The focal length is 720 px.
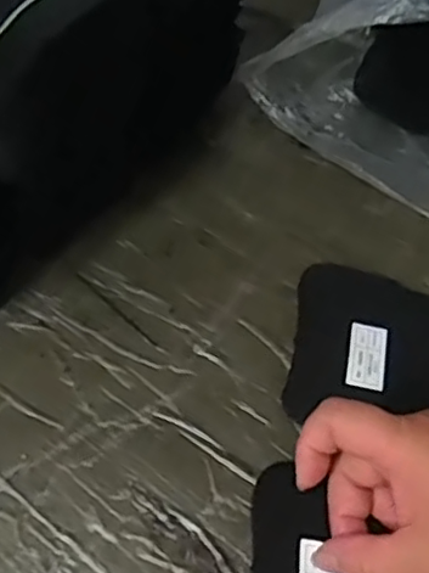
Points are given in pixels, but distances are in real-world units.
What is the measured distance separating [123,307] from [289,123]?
0.612ft

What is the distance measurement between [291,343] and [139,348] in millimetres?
92

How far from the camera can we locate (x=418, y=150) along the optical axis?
0.515m

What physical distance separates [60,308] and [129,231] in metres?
0.074

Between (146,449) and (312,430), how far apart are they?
11.2 centimetres

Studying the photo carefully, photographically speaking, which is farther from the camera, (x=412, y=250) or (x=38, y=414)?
(x=412, y=250)

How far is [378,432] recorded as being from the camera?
0.317 m

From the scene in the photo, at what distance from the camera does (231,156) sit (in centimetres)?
52.5

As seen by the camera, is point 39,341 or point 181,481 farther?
point 39,341

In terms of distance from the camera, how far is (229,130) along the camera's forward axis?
1.754 feet

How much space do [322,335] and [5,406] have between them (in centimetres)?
19.3

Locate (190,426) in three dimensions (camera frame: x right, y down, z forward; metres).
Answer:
(-0.015, 0.080, 0.409)

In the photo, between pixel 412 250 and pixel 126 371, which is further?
pixel 412 250

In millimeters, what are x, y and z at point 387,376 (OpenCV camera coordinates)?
(98, 52, 425)

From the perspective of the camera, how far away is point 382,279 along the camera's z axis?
0.465 m

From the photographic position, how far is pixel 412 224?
19.20 inches

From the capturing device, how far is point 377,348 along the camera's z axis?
432 millimetres

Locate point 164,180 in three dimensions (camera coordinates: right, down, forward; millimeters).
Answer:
(-36, -74, 501)

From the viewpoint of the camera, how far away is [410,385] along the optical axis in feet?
1.382

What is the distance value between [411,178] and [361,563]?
0.901 ft

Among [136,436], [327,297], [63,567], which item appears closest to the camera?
[63,567]

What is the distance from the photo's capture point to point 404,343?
1.435 ft

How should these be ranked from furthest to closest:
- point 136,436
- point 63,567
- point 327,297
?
point 327,297 > point 136,436 > point 63,567
